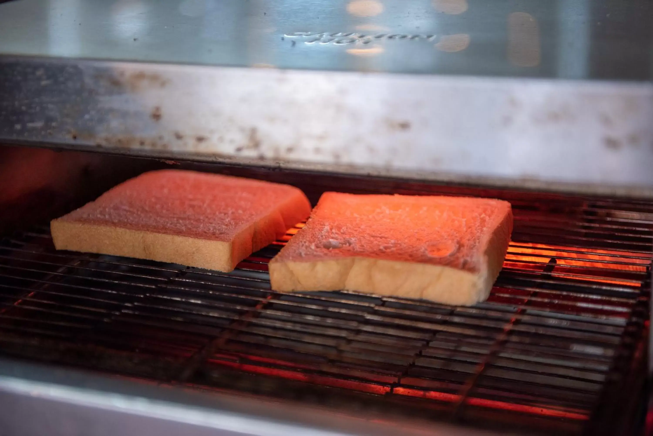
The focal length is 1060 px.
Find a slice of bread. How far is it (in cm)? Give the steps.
Location: (183, 218)
Endpoints: (50, 228), (309, 211)
Apparent span = sqrt((309 - 50)^2 + (228 - 211)^2) = 260 px
True span ≈ 14.0 cm
Depth = focal length * true span / apparent span = 1060 * 14.0 / 260 = 57.1 cm
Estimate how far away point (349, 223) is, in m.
0.554
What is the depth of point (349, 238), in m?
0.531
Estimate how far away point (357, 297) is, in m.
0.512
